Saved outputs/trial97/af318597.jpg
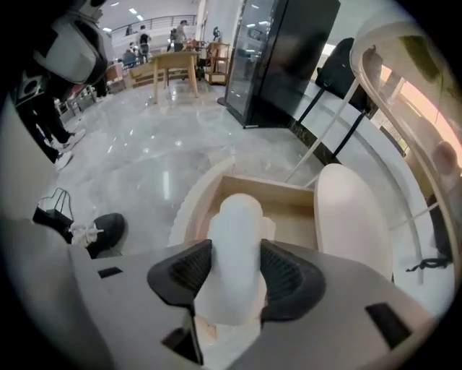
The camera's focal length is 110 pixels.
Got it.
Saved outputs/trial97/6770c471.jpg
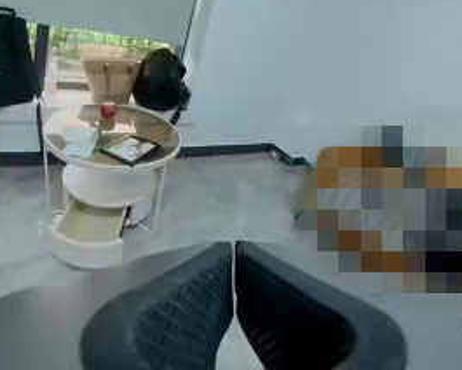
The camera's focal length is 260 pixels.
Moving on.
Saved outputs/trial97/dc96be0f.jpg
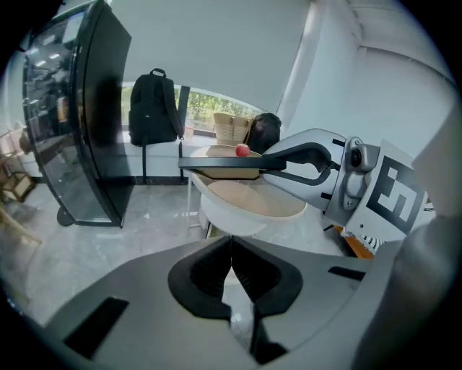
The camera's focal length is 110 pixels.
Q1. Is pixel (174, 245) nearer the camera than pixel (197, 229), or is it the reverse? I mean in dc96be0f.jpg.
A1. pixel (174, 245)

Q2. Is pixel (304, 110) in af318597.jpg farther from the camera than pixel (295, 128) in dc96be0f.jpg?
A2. no

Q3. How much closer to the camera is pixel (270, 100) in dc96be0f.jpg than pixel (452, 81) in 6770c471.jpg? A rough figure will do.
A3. 348 millimeters

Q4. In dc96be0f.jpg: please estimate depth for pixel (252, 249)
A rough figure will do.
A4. 77 millimeters

